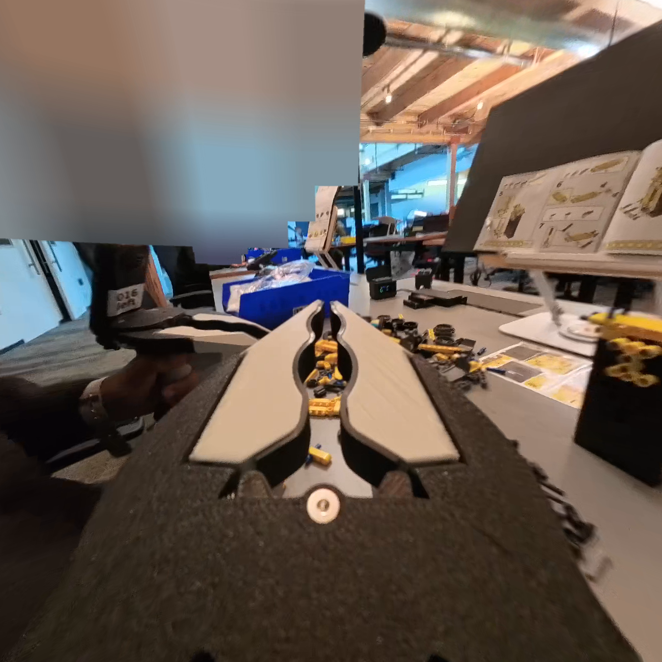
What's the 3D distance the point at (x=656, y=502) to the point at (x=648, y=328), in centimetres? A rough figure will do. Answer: 13
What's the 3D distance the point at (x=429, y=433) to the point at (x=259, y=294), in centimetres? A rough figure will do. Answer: 56
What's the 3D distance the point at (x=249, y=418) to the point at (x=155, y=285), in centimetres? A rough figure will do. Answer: 189
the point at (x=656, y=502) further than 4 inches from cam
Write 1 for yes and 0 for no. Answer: 1
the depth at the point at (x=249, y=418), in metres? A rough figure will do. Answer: 0.07
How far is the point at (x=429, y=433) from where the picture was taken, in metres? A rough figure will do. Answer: 0.07
